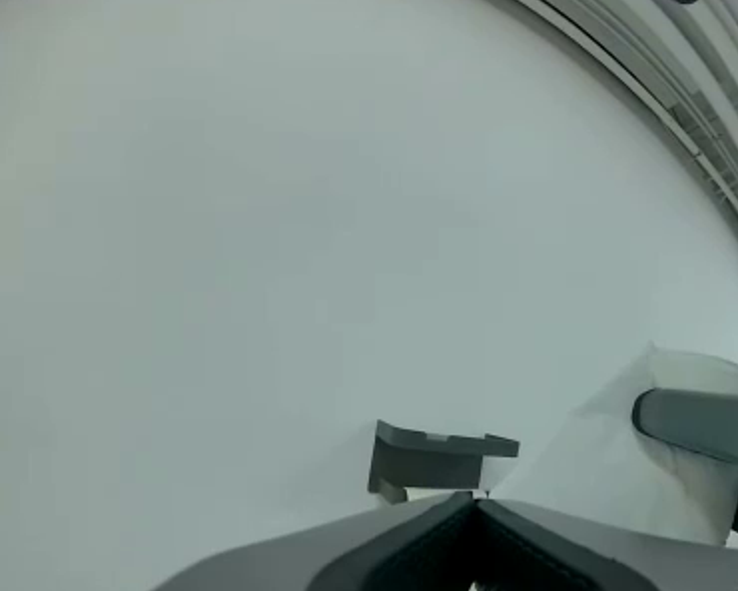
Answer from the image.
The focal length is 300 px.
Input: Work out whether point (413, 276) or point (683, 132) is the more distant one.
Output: Point (683, 132) lies farther out.
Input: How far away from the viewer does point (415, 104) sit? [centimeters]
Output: The camera is 56.9 cm from point (415, 104).
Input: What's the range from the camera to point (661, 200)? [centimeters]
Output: 68.4 cm or so.
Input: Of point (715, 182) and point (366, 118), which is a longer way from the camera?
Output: The more distant is point (715, 182).
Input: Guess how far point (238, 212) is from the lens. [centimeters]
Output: Depth: 43.9 cm.
